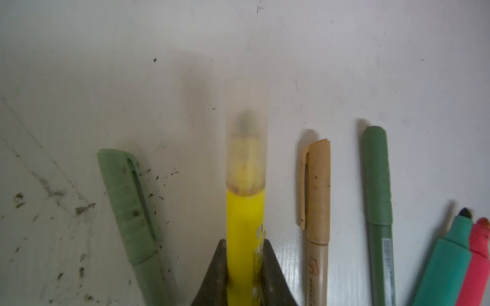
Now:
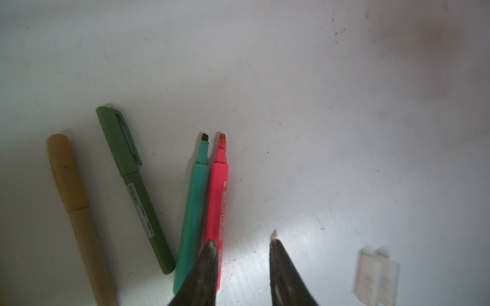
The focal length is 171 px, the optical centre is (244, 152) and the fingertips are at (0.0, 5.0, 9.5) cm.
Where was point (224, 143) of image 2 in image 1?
[487, 230]
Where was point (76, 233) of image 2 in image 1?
[319, 272]
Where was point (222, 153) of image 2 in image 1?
[485, 244]
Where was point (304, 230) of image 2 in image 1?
out of view
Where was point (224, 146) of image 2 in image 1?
[488, 235]
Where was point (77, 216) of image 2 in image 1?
[324, 253]
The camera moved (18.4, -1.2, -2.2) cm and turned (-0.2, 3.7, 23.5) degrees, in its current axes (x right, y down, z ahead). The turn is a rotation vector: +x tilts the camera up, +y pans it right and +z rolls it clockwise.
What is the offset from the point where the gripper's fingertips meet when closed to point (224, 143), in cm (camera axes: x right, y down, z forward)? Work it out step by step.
Same point in image 1: (487, 230)
Lens distortion: small
Corrected for the turn = (487, 230) rotated by (0.2, -3.7, -23.5) degrees = (466, 130)
Shift in x = 466 - 224 = 242 px
Pixels from centre = 466 - 244 = 222 px
Depth = (focal length * move right - pixels from centre * move ahead) / shift = (171 * 18.4 - 222 * (-2.2)) / 242 = (3146.4 - (-488.4)) / 242 = 3634.8 / 242 = 15.0 cm
Right of the camera = (x - centre x) * depth / focal length = (224 - 244) * 15.0 / 171 = -1.8 cm
Down from the camera = (y - centre y) * depth / focal length = (143 - 152) * 15.0 / 171 = -0.8 cm
Offset = (right, down, depth) - fingertips = (-1.8, -0.8, 15.0) - (0.0, 5.0, 9.5) = (-1.8, -5.8, 5.5) cm
Between the fingers? no
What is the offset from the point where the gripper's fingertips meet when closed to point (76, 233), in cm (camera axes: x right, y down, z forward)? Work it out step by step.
Same point in image 1: (319, 272)
Lens distortion: small
Corrected for the turn = (319, 272) rotated by (0.2, -3.7, -23.5) degrees = (346, 231)
Shift in x = 346 - 76 = 270 px
Pixels from centre = 346 - 244 = 102 px
Depth = (focal length * move right - pixels from centre * move ahead) / shift = (171 * 18.4 - 102 * (-2.2)) / 270 = (3146.4 - (-224.4)) / 270 = 3370.8 / 270 = 12.5 cm
Right of the camera: about -12.3 cm
Down from the camera: about 5.6 cm
Offset = (right, down, depth) - fingertips = (-12.3, 5.6, 12.5) - (0.0, 5.0, 9.5) = (-12.3, 0.6, 3.0) cm
Between the fingers? no
